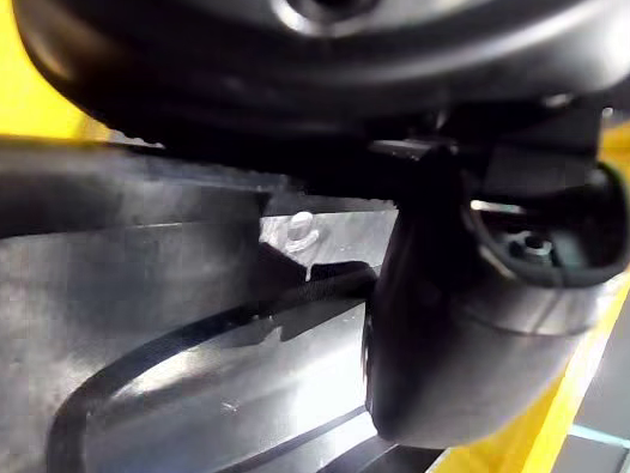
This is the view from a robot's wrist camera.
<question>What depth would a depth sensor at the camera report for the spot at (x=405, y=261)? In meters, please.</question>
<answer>About 0.064 m</answer>
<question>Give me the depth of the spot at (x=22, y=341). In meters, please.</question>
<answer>About 0.059 m</answer>
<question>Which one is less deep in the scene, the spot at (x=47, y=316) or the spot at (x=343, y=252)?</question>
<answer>The spot at (x=47, y=316)</answer>
